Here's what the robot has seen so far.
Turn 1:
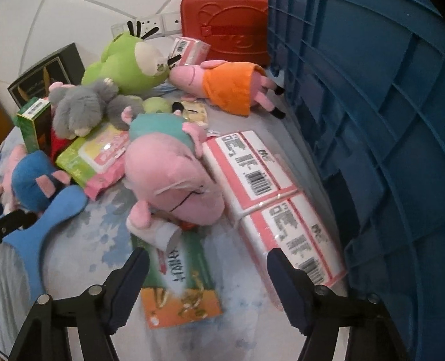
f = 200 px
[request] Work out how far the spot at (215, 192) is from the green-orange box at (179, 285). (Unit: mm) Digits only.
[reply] 110
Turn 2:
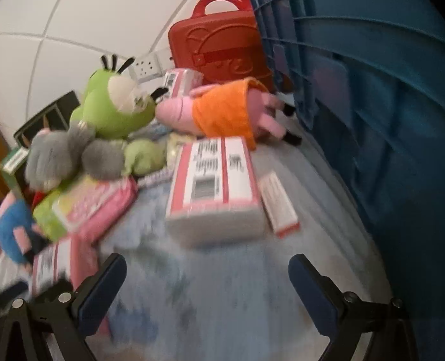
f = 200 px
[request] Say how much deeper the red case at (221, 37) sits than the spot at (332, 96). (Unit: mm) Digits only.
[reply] 233
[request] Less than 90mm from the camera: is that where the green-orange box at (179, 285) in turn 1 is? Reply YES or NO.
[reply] NO
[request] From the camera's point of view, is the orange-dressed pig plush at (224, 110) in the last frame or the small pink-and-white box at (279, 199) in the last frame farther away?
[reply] orange-dressed pig plush
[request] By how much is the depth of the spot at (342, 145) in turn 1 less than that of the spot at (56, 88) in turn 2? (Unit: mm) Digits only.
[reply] 283
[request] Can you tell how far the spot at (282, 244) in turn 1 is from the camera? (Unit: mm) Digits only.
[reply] 185
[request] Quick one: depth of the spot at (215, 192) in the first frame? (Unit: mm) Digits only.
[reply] 207
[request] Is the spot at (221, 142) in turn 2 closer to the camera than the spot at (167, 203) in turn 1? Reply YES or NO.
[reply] NO
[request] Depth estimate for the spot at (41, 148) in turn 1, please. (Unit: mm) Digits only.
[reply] 240
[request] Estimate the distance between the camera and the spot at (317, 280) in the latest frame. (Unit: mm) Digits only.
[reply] 75
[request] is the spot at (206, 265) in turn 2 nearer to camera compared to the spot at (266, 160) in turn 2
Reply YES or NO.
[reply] YES
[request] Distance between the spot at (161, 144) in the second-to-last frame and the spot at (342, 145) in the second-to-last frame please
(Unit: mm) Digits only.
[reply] 173
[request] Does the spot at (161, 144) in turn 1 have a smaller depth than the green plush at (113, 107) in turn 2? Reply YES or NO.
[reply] YES
